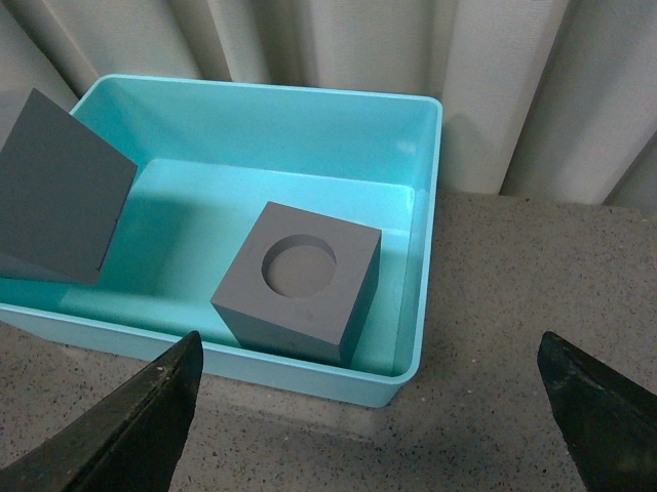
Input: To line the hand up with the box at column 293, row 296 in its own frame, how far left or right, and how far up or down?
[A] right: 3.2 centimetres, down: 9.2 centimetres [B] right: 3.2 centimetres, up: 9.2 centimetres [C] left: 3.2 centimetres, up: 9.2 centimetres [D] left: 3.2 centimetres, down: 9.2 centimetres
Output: [D]
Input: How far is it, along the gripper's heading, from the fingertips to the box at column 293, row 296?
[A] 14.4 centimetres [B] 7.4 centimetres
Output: [A]
